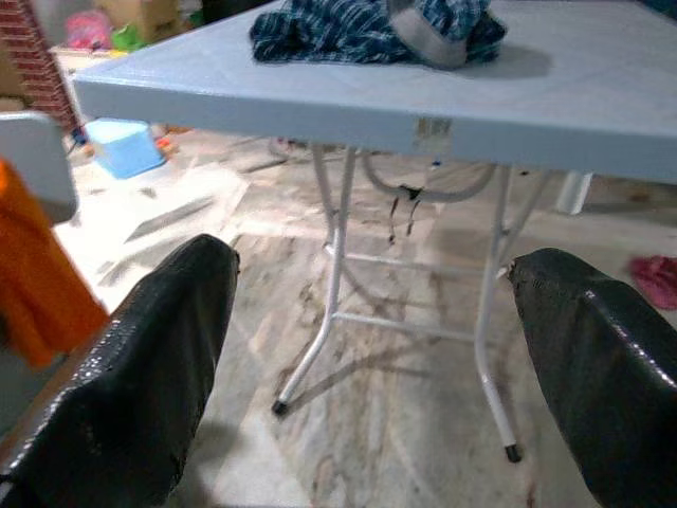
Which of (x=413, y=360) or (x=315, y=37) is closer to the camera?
(x=315, y=37)

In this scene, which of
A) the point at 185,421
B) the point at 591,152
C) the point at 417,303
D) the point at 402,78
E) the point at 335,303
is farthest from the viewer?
the point at 417,303

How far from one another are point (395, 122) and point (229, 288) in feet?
1.089

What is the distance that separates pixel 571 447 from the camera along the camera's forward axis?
7.8 cm

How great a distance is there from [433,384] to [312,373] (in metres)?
0.289

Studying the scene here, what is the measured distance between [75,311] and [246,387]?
0.500 meters

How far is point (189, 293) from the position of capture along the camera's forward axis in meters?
0.075

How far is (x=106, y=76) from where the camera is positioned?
1.502 ft

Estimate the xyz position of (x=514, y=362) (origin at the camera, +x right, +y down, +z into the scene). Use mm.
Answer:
(438, 279, 1068)

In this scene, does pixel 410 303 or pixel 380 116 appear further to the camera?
pixel 410 303

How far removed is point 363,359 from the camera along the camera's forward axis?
42.62 inches

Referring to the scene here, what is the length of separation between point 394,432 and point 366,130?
736mm

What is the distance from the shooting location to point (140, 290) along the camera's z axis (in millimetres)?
71

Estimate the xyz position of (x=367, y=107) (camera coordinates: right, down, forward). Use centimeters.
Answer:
(2.7, -12.9, 39.5)

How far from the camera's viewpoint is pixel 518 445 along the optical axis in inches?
35.59

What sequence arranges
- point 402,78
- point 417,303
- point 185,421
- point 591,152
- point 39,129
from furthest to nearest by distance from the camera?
point 417,303
point 39,129
point 402,78
point 591,152
point 185,421

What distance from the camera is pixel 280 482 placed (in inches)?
33.74

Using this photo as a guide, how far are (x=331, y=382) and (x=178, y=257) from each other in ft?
3.277

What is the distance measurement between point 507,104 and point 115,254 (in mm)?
1364

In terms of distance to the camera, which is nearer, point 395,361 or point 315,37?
point 315,37

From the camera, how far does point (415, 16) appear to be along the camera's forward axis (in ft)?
1.546

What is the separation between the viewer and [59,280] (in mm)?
590

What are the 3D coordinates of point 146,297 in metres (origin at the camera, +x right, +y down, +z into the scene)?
(-0.030, 0.008, 0.069)
